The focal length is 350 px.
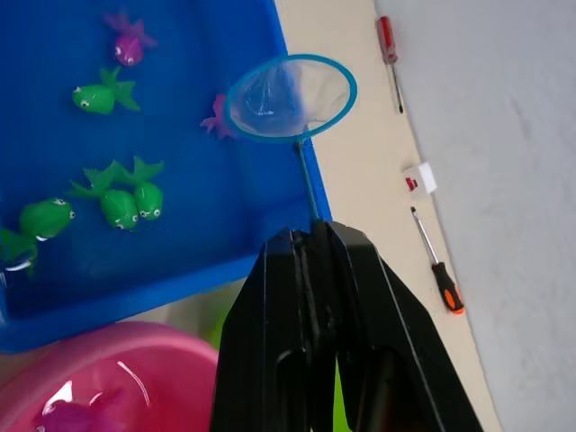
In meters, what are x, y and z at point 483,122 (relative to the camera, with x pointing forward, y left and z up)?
(0.511, -0.288, 0.132)

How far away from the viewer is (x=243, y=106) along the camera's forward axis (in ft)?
0.588

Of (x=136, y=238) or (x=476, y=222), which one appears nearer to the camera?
(x=136, y=238)

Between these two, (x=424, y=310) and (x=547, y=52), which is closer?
(x=424, y=310)

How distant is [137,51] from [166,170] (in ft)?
0.290

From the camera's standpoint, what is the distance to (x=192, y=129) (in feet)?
0.891

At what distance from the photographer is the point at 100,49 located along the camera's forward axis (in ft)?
0.781

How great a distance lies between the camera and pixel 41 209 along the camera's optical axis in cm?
18.7

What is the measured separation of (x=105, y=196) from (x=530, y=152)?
1.717 feet

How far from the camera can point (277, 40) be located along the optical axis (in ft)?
0.794

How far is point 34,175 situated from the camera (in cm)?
19.9

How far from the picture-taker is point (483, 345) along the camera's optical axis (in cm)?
57.9

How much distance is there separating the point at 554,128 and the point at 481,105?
9.7 centimetres

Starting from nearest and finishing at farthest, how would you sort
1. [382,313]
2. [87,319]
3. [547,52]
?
[382,313]
[87,319]
[547,52]

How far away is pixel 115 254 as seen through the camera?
21.6 centimetres

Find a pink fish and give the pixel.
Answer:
[217, 115]

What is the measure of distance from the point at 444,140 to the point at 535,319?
0.989 feet

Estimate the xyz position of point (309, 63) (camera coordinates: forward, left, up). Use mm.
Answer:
(196, -12, 83)
